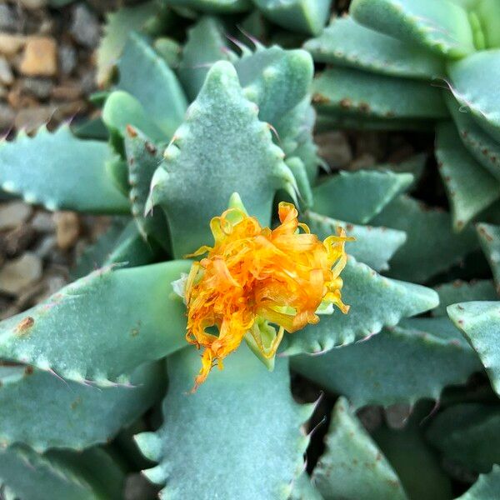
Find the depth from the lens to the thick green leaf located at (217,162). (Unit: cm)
18.0
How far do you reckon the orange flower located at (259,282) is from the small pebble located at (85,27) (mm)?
102
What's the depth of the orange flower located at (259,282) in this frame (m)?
0.164
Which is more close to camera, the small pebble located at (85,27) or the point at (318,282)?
point at (318,282)
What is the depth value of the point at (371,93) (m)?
0.207
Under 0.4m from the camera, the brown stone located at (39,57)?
Yes
